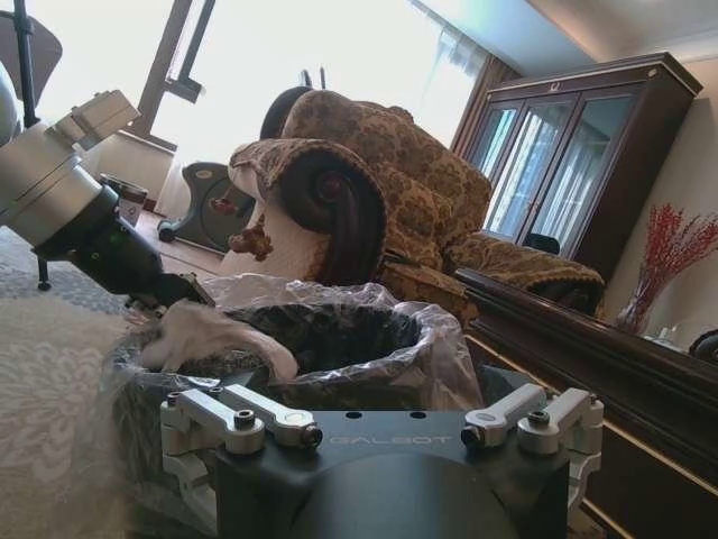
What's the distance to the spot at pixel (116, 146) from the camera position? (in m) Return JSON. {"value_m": 3.062}
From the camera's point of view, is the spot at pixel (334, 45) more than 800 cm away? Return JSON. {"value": false}
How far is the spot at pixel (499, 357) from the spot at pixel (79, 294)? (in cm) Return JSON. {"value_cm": 123.4}
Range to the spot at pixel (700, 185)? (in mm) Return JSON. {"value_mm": 2537}
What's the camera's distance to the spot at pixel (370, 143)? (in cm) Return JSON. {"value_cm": 170.6}
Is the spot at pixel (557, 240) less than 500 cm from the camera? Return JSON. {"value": true}
